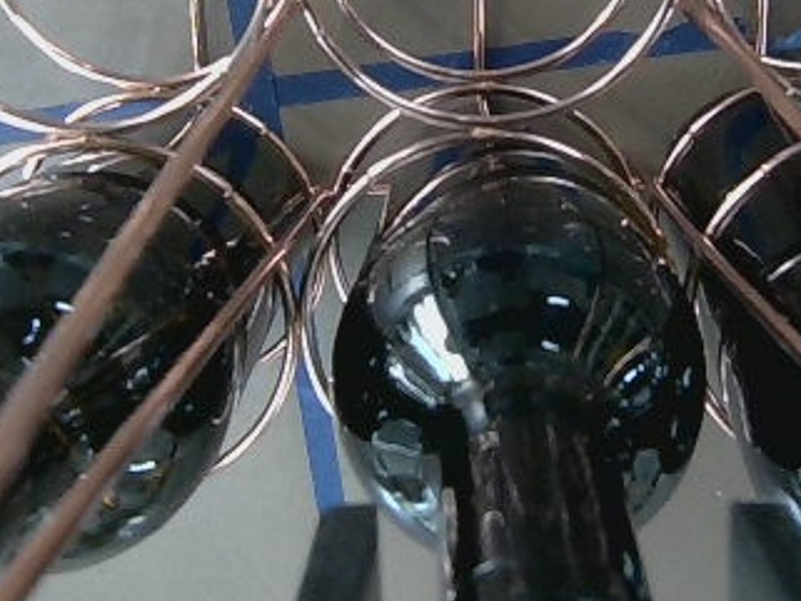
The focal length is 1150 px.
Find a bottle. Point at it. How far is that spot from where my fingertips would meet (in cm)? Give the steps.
Where the fingertips would meet: pixel (554, 568), depth ≈ 16.0 cm
Bottle: pixel (520, 365), depth ≈ 20.4 cm
Forward = object depth - fingertip depth = 20.4 - 16.0 = 4.4 cm
Right of the fingertips ≈ -0.3 cm
Down from the fingertips ≈ -1.9 cm
Total distance = sqrt(forward^2 + right^2 + down^2) = sqrt(4.4^2 + (-0.3)^2 + (-1.9)^2) = 4.8 cm
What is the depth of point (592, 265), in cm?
22.1
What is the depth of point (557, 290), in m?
0.215
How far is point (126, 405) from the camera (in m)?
0.196
